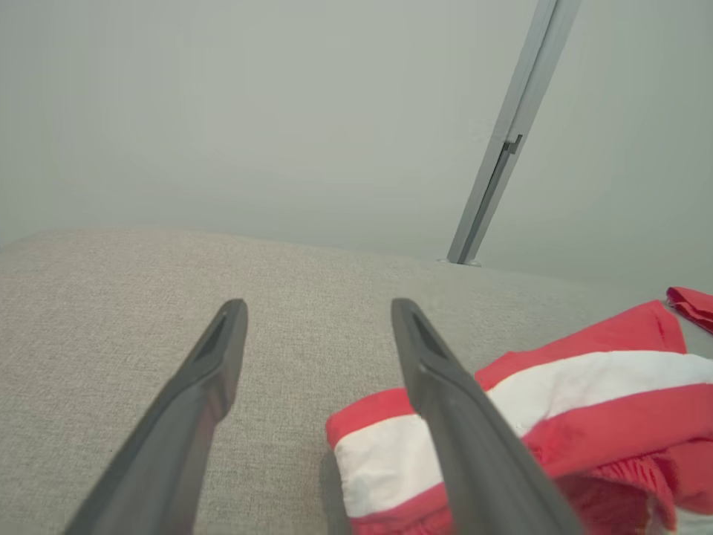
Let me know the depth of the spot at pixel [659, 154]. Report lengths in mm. 742
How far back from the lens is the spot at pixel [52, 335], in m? 0.240
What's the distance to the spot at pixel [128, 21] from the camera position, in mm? 516
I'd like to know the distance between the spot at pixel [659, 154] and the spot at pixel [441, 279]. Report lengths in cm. 63.1
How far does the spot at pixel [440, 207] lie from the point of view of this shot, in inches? 29.5
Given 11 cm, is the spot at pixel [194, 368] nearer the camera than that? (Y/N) Y
